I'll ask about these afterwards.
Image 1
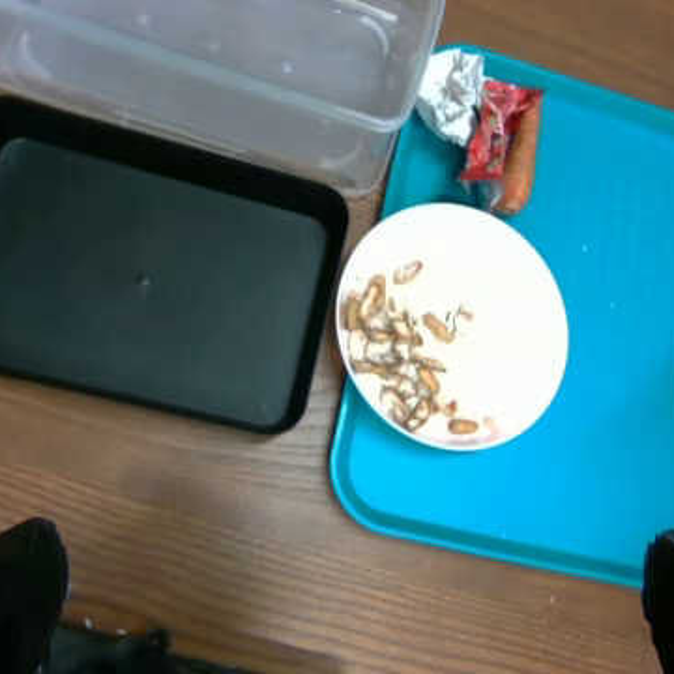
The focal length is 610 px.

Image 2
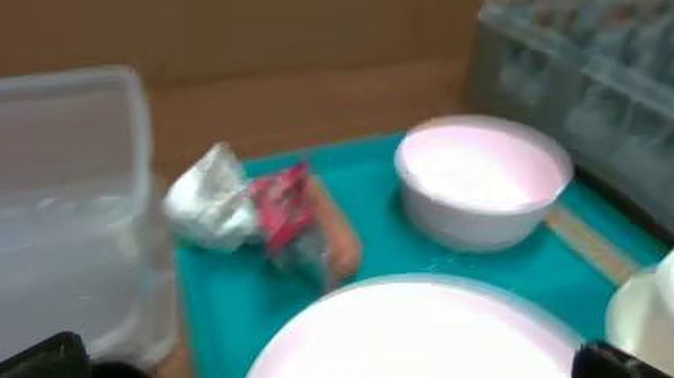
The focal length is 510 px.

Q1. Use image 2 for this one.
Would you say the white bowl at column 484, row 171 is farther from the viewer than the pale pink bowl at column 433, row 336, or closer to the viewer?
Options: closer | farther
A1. farther

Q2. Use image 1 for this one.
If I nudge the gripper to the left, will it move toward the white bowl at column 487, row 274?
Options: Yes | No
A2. No

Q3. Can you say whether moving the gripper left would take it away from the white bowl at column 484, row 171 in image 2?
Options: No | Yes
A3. Yes

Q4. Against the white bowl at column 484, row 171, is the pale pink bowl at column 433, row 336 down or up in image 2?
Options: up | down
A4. down

